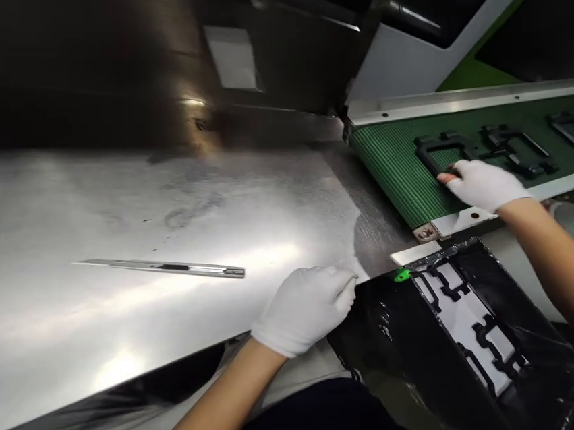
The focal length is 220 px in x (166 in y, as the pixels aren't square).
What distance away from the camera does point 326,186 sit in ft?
1.484

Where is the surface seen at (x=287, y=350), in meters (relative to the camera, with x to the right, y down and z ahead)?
(0.002, 0.198, 0.257)

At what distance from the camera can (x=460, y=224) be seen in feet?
1.006

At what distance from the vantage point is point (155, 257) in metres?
0.354

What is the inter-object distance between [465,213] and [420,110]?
0.341m

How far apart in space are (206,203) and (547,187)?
63.0 centimetres

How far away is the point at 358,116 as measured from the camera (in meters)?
0.439

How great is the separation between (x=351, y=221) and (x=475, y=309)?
2.234 feet

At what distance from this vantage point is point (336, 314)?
0.265 metres

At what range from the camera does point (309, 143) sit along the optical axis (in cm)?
52.7

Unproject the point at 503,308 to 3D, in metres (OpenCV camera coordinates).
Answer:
(0.701, 0.423, 0.552)

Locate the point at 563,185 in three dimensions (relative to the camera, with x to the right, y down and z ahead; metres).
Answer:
(0.539, -0.080, 0.290)

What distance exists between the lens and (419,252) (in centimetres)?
38.2

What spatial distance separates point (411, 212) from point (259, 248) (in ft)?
0.899

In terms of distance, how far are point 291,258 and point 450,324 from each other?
2.137 feet

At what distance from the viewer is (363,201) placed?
439 mm

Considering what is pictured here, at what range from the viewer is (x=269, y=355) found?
0.843 feet

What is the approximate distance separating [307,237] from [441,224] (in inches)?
9.02
